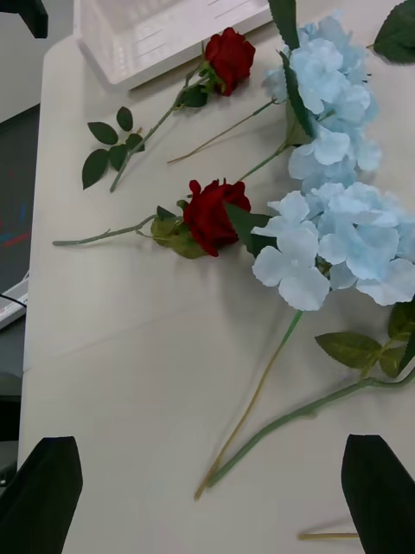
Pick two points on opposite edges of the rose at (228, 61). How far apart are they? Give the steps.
Actual size ≈ 7.3 cm
Endpoints: (209, 42), (245, 78)
Size in pixels = √((245 − 209)² + (78 − 42)²) = 51 px
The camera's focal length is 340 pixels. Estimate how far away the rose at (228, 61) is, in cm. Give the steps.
Distance from the camera = focal length × actual size / size in pixels = 340 × 7.3 / 51 = 48.7 cm
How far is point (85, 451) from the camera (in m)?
0.35
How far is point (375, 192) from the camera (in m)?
0.27
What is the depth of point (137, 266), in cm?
44.4
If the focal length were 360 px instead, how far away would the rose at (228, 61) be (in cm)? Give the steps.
Distance from the camera = focal length × actual size / size in pixels = 360 × 7.3 / 51 = 51.5 cm
